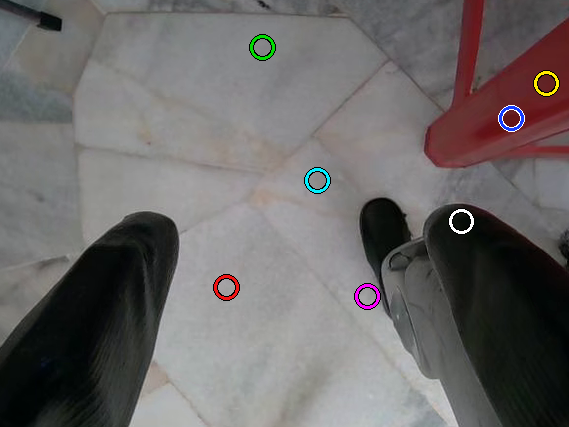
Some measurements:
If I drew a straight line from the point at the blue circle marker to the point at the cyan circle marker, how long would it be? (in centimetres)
31.4
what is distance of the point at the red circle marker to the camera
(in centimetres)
67.2
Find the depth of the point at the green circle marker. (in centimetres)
63.9
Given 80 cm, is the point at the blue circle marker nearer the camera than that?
Yes.
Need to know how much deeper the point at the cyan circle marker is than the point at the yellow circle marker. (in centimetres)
32.2
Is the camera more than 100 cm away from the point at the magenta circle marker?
No.
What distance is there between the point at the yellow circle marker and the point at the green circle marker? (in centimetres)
43.6
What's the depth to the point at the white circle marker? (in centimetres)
9.0
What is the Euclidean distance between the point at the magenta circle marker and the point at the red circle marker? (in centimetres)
23.3
